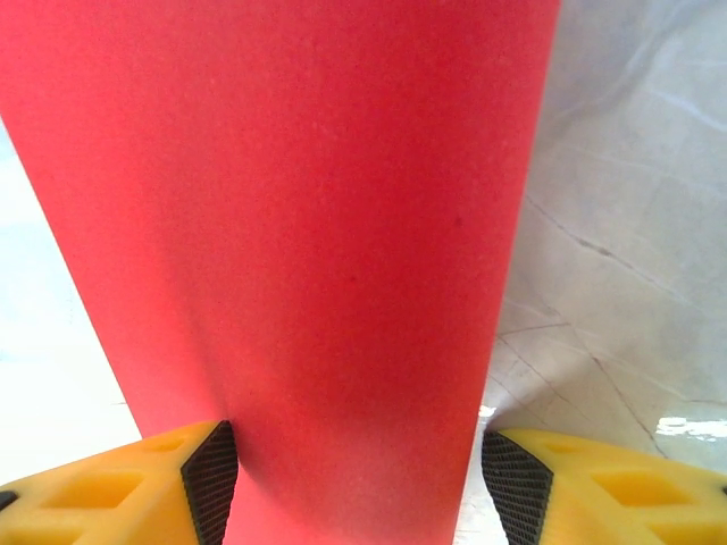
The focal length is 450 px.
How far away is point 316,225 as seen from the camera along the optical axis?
2.72 inches

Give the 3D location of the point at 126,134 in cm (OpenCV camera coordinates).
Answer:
(-3.8, -2.3, 7.2)

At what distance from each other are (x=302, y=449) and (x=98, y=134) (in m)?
0.072

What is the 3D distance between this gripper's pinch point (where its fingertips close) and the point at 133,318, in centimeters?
5.6

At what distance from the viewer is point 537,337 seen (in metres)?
0.073

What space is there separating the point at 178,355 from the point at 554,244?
3.04 inches

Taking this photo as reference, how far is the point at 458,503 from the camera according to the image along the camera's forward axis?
97 mm

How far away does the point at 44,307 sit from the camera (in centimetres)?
10.4

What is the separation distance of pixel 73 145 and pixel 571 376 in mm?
94

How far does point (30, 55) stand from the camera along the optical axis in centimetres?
7.0

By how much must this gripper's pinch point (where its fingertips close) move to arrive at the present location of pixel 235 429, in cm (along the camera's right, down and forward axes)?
(-2.9, 0.0, 0.8)

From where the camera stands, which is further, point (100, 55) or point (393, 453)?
point (393, 453)

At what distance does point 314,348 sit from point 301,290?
12mm

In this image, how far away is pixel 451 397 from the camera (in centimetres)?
8.0

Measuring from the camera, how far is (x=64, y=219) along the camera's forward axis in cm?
8.6

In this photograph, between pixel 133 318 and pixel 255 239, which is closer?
pixel 255 239

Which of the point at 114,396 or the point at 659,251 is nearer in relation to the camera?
the point at 659,251

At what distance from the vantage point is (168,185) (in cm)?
7.4

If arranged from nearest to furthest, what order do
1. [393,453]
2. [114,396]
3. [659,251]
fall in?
[659,251], [393,453], [114,396]

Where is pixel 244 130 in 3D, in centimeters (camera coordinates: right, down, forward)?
(-1.7, -2.1, 6.5)

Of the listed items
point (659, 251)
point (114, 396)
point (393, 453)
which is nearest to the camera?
point (659, 251)

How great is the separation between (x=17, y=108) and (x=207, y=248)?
4.0cm

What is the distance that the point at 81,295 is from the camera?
97 mm

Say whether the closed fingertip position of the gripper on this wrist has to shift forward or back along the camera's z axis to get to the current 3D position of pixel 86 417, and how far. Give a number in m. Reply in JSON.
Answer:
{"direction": "forward", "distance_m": 0.032}

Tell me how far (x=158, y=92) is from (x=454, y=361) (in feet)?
0.209

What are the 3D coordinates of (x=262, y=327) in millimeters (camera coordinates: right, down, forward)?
(-17, 10, 82)

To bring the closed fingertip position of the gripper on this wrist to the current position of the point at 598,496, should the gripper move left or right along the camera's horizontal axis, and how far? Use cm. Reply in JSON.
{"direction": "right", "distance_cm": 3.1}
